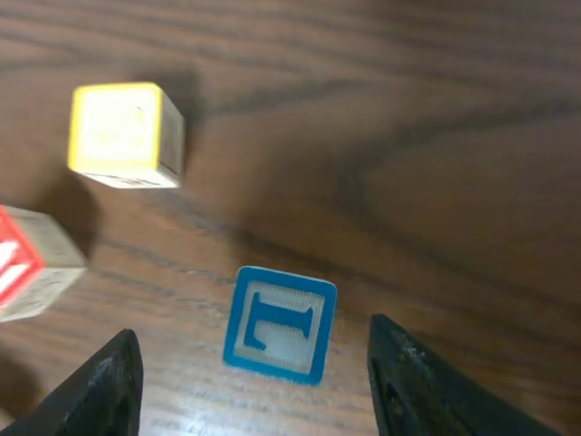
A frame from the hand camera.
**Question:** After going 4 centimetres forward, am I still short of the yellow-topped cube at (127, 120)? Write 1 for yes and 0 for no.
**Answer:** 1

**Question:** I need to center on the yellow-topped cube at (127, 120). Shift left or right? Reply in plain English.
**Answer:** Left, that's it.

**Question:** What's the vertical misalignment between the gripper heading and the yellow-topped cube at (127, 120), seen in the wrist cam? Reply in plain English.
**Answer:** Go 4.4 centimetres up.

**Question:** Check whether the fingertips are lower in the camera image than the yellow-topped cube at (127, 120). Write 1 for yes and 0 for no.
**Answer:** 1.

